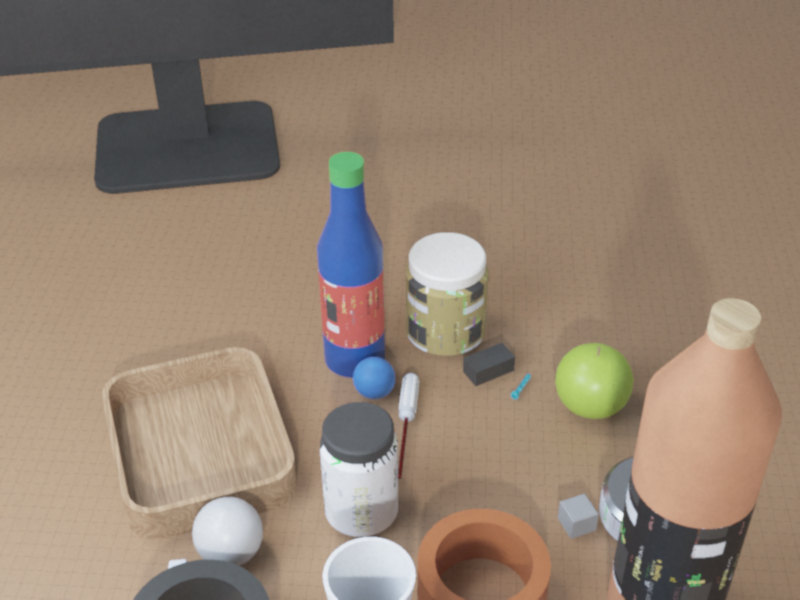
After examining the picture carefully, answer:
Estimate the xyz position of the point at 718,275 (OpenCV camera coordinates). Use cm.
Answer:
(34.1, -2.6, 121.9)

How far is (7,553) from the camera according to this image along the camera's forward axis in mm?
951

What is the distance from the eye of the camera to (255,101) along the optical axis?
1.474 m

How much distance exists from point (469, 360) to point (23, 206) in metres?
0.575

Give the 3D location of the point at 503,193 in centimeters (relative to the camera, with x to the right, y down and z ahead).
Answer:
(12.1, -12.5, 133.4)

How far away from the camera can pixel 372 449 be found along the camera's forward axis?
35.19 inches

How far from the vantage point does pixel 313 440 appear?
3.427ft

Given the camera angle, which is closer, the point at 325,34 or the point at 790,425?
the point at 790,425

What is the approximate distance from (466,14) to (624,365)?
805 millimetres

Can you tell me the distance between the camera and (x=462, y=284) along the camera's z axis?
1067 mm

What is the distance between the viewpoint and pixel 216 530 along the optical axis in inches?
35.60

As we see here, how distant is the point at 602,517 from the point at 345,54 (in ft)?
2.792

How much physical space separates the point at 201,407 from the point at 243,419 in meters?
0.044

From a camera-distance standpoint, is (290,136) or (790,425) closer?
(790,425)

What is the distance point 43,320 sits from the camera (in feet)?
3.841

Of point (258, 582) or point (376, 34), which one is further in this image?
point (376, 34)

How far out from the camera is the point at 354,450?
35.14 inches
